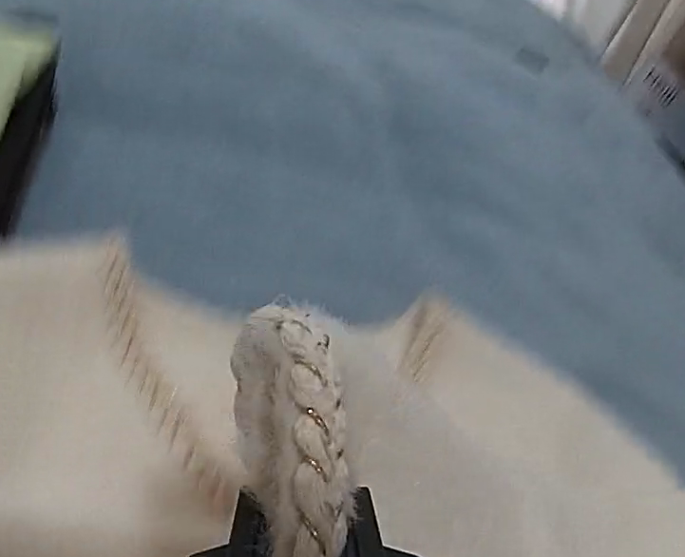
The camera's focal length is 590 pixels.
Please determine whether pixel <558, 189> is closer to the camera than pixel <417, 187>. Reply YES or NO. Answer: NO.
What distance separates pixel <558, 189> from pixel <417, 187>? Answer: ~6.7 in.
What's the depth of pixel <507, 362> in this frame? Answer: ~12.7 in.
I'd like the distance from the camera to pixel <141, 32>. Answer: ~15.9 in.
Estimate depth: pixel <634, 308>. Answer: ~17.4 in.
